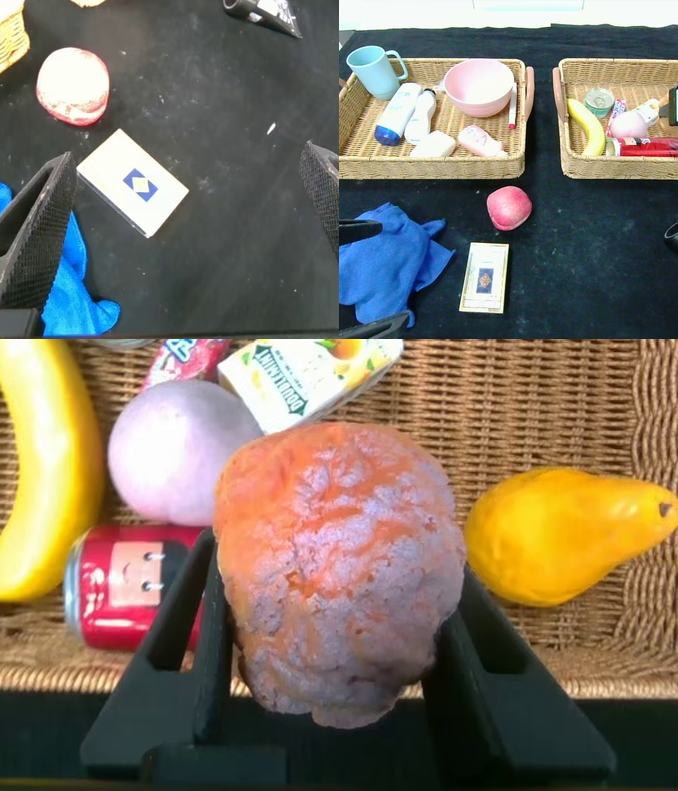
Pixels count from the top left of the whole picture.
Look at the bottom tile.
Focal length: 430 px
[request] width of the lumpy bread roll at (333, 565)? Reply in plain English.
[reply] The real-world width of the lumpy bread roll at (333, 565) is close to 5.3 centimetres.
